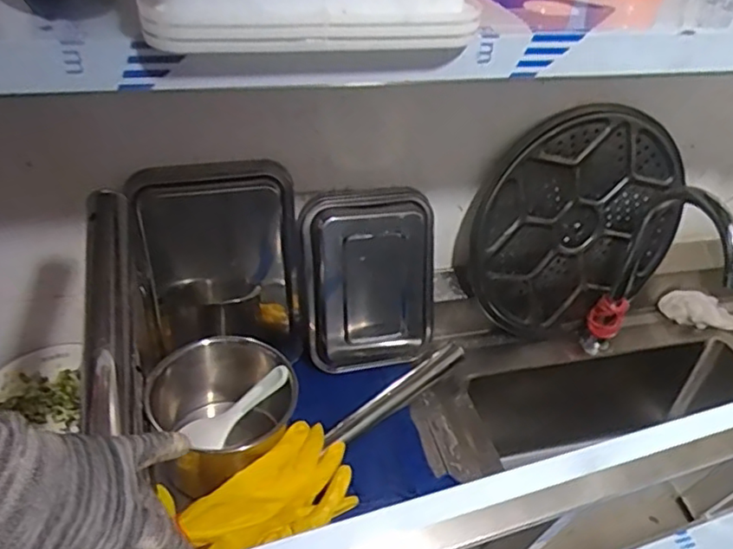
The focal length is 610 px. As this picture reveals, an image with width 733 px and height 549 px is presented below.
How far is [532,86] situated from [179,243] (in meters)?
0.57

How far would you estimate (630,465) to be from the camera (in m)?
0.46

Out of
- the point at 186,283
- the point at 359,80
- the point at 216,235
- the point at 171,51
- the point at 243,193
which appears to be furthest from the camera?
the point at 186,283

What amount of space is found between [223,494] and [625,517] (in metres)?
0.47

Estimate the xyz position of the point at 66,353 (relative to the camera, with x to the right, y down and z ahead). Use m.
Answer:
(-0.451, 0.119, 0.923)

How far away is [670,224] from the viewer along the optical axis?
1025 millimetres

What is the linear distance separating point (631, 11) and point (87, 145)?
610 mm

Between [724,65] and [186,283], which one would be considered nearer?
[724,65]

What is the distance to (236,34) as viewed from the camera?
1.316 feet

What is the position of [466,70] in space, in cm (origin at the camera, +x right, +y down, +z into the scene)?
(8.0, -16.3, 49.1)

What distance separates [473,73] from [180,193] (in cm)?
46.8

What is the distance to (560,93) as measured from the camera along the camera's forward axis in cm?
83.7

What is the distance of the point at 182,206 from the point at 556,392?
0.69 meters

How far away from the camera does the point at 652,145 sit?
939mm

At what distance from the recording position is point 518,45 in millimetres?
484

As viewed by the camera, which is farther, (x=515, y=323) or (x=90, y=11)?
(x=515, y=323)

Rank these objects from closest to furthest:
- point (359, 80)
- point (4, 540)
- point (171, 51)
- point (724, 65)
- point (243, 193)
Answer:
point (4, 540), point (171, 51), point (359, 80), point (724, 65), point (243, 193)

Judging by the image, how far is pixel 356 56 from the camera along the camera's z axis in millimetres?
436

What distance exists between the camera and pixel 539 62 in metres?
0.49

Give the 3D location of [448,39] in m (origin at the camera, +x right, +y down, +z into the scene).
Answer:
(0.060, -0.172, 0.450)

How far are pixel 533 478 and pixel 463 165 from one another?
1.787 ft

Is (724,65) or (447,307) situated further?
(447,307)

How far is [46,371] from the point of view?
92.6 cm
